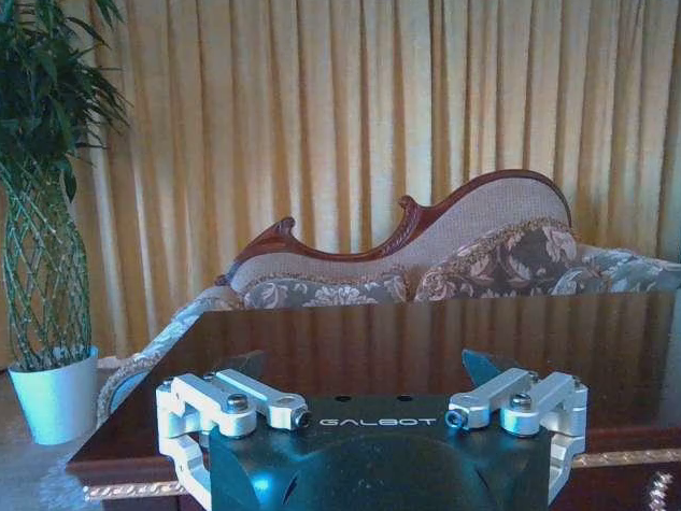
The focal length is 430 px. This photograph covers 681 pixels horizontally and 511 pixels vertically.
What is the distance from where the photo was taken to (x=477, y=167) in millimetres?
2551

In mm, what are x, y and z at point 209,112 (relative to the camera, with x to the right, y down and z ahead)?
(-725, -791, 2349)

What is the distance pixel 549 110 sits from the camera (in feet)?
8.216

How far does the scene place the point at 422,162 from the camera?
243.8 centimetres

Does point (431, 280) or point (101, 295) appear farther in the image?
point (101, 295)

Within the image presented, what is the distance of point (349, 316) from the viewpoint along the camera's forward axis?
75.8 centimetres

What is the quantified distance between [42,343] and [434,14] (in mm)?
2573

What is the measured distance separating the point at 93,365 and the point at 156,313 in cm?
58.2

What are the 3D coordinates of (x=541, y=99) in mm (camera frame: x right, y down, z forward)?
(1191, -924, 2497)

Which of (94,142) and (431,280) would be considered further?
(94,142)

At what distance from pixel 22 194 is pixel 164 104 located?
0.917m

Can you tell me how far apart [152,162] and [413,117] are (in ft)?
4.893

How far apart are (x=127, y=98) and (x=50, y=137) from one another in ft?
2.373

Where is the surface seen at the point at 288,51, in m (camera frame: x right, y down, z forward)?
(-0.283, -1.122, 2.330)

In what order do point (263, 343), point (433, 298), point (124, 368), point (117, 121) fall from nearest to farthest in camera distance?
point (263, 343) < point (124, 368) < point (433, 298) < point (117, 121)

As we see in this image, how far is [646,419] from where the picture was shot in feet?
1.379

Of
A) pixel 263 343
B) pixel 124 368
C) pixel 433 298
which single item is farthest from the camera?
pixel 433 298

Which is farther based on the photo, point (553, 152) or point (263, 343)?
point (553, 152)

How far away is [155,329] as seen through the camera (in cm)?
248.0

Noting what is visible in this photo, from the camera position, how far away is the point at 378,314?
0.759m

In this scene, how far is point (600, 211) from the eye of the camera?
2.600 m

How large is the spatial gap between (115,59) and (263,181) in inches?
39.23

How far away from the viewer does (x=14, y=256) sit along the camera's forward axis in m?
1.712
